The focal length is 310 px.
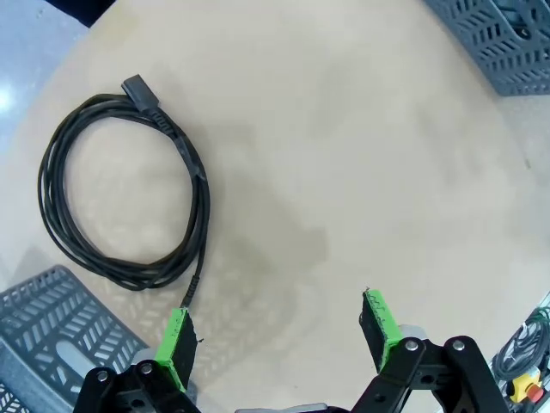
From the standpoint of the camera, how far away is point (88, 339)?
0.693ft

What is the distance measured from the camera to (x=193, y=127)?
23.9 cm

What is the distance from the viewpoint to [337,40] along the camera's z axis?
233 millimetres

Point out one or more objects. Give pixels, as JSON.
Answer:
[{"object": "coiled cable", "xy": [121, 184]}]

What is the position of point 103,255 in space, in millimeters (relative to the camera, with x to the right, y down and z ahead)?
(-156, 41, 254)

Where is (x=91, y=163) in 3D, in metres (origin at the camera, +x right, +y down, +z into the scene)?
(-0.160, -0.041, 0.238)

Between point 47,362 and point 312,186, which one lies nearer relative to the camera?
point 47,362

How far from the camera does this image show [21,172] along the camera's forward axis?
0.757 feet

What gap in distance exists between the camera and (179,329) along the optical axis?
0.118 m

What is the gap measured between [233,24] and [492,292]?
0.388 metres

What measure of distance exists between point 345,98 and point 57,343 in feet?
0.985

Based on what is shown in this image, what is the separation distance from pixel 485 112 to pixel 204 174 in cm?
27.7

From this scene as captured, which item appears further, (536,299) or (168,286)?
(536,299)

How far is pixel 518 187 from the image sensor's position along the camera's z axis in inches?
10.59

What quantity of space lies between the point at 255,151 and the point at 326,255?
10.7 cm

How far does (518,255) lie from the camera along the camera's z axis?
28.5cm

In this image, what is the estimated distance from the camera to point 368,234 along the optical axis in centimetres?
26.6

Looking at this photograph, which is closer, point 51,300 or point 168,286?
point 51,300
